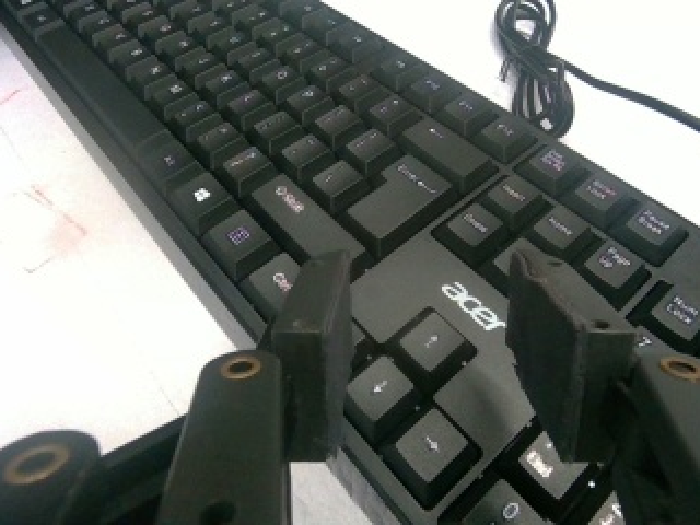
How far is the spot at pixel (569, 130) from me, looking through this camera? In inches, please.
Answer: The camera is separated from the spot at pixel (569, 130) by 7.9 inches.
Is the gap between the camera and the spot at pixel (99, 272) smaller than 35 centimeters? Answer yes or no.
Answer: Yes.
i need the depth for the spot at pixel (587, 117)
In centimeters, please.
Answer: The spot at pixel (587, 117) sits 20.6 centimeters from the camera.
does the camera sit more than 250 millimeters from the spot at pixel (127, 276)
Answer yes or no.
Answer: No.
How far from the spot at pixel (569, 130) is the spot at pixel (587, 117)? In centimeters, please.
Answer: Straight-line distance, the spot at pixel (587, 117) to the spot at pixel (569, 130): 1.3 centimeters.
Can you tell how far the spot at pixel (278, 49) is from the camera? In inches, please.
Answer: The spot at pixel (278, 49) is at a depth of 8.4 inches.
